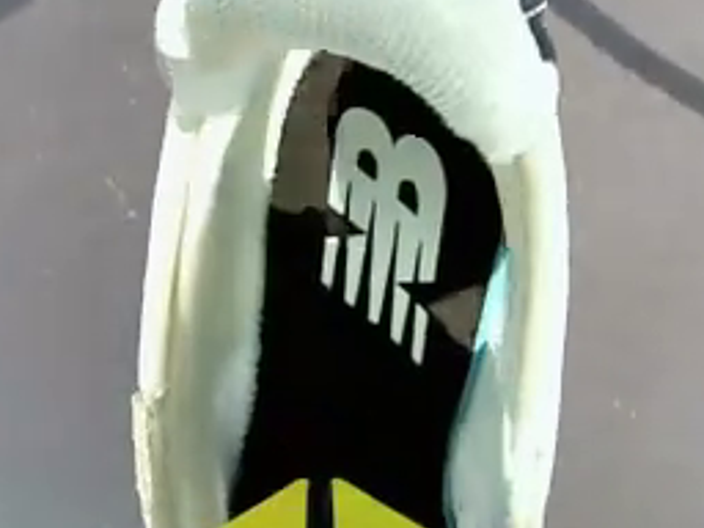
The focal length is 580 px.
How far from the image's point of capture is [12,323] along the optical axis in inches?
8.13

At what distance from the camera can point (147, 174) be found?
185 mm

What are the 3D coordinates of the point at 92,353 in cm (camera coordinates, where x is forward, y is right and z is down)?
(20.5, -9.9, 3.4)

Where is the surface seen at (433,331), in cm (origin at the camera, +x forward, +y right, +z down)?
(14.2, 2.0, 1.7)

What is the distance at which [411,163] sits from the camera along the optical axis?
5.27 inches

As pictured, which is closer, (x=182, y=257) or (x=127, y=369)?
(x=182, y=257)

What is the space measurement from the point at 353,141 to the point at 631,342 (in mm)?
118

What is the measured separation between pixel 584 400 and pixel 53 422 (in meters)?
0.209

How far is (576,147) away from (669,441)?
0.115 m

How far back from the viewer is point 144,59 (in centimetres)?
17.5

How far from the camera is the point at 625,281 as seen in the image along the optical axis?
0.176 metres

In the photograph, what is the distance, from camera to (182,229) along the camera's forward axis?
0.338ft

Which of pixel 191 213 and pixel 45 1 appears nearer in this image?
pixel 191 213

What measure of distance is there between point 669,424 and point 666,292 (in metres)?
0.052

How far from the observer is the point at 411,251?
0.139m

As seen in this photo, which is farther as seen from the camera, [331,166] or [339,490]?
[331,166]

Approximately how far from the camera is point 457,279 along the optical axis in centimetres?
13.7

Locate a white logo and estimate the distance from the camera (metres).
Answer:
(367,276), 0.144 metres
